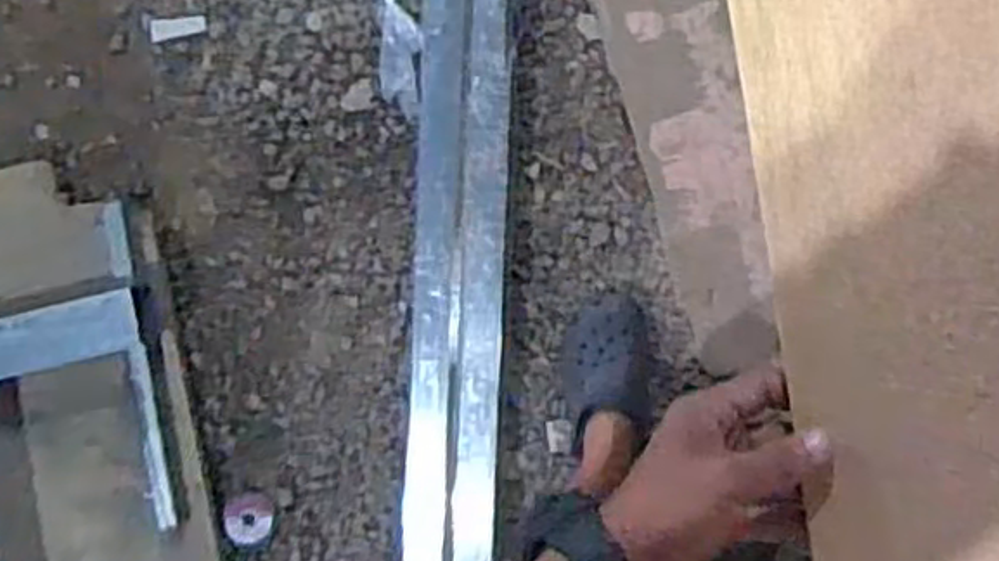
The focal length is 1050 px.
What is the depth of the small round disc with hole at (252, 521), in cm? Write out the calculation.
Edge pixels: (249, 491), (249, 550)
True size ≈ 7.8 cm
Size in pixels = 550 - 491 = 59 px
Depth = focal length * true size / size in pixels = 1050 * 7.8 / 59 = 138.8 cm
